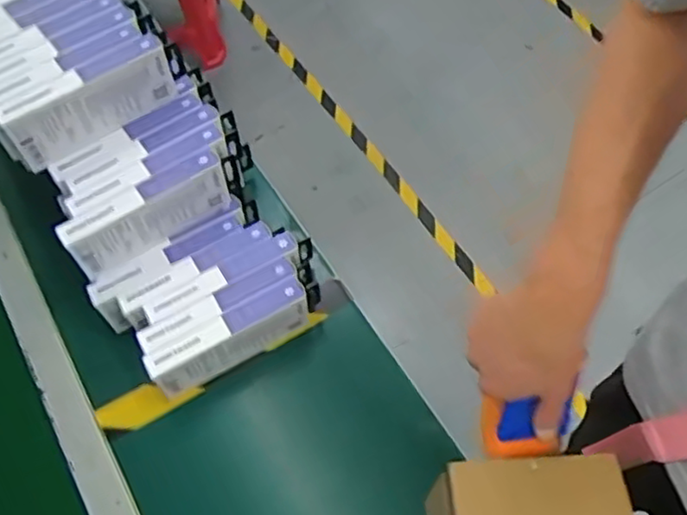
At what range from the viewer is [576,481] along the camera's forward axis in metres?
0.500

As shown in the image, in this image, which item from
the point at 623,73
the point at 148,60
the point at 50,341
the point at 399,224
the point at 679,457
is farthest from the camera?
the point at 399,224

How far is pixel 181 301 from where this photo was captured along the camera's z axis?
689 mm

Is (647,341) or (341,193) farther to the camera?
(341,193)

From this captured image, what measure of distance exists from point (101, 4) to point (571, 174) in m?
0.546

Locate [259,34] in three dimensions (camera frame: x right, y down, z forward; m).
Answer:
(-0.259, -0.688, 2.036)

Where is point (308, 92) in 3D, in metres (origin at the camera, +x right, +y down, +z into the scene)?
(-0.107, -0.500, 1.992)

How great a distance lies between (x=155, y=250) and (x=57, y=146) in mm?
143

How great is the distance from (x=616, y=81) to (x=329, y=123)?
162.2 centimetres

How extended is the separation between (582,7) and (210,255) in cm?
188.9

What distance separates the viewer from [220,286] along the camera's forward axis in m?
0.699

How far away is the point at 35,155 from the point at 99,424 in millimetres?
285

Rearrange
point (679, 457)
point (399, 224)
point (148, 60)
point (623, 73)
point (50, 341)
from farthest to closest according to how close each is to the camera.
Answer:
point (399, 224), point (50, 341), point (148, 60), point (679, 457), point (623, 73)

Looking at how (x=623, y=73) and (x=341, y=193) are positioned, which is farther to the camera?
(x=341, y=193)

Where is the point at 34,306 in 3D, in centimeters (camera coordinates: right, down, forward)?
(-36.1, 5.7, 77.9)

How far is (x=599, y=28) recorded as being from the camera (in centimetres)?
208.5

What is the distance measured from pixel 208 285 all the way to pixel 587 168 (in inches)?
16.37

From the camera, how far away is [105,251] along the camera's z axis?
687 millimetres

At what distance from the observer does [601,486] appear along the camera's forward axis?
0.498m

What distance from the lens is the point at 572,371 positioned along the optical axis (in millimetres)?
473

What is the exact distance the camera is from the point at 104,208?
26.20 inches

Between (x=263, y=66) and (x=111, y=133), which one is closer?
(x=111, y=133)

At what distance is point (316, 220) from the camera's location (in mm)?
1885
